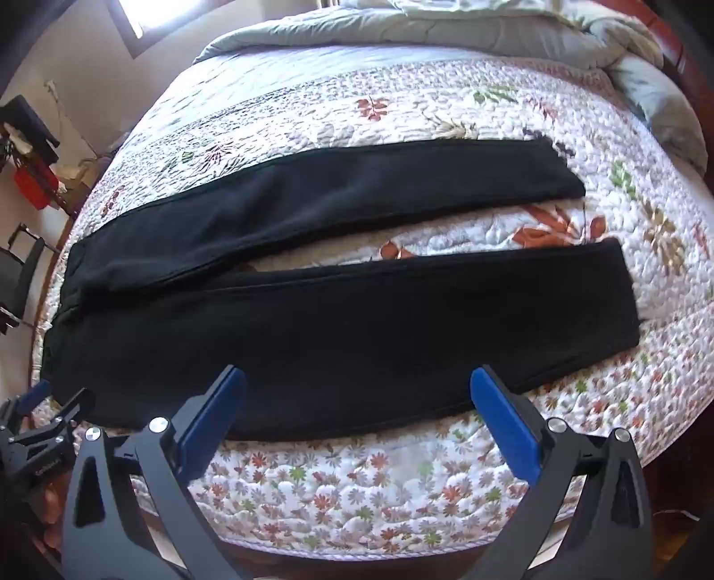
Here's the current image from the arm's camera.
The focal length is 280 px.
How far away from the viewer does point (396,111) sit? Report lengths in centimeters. 36.1 centimeters
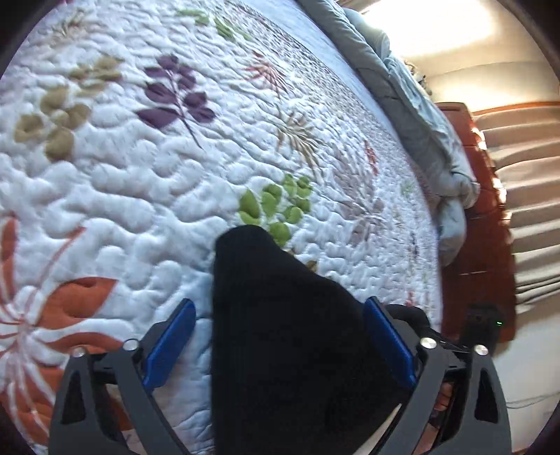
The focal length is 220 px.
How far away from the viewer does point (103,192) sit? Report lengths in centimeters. 8.3 centimeters
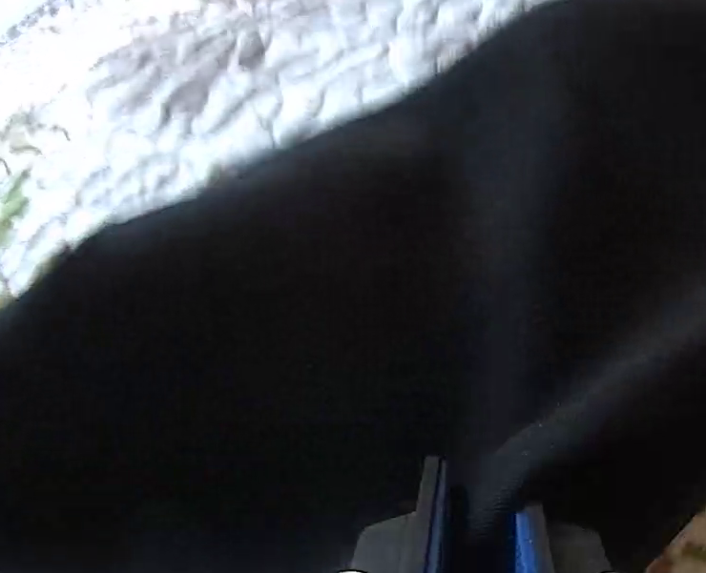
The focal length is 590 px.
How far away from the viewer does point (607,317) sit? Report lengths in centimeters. 13.2 centimeters
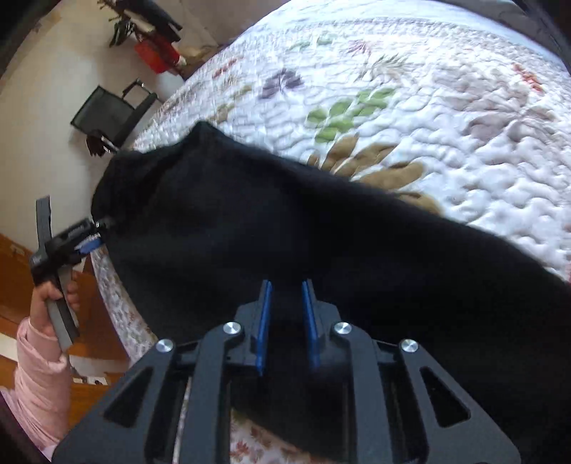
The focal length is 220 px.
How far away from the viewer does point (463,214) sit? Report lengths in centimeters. 10.4 centimeters
